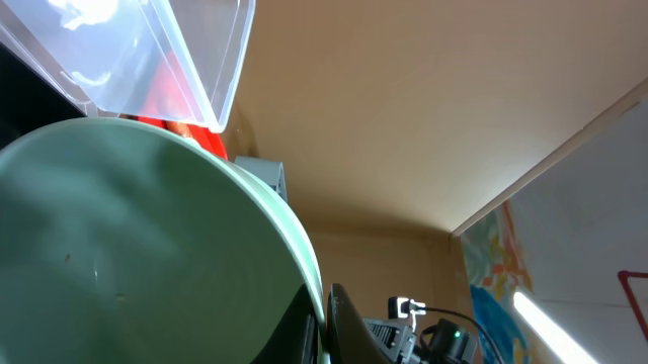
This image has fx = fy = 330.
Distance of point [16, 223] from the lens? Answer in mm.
109 mm
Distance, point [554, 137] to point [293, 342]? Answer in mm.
851 mm
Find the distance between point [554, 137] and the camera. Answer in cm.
72 cm
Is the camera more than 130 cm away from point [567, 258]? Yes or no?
yes
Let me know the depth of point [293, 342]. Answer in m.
0.06 m
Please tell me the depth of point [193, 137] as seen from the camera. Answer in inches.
18 in
